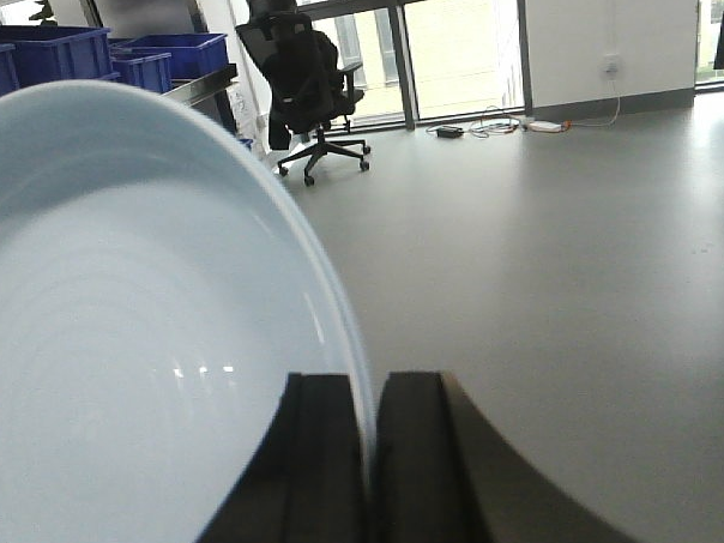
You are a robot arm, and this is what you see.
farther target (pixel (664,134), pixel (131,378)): pixel (664,134)
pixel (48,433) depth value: 17cm
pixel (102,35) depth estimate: 191cm
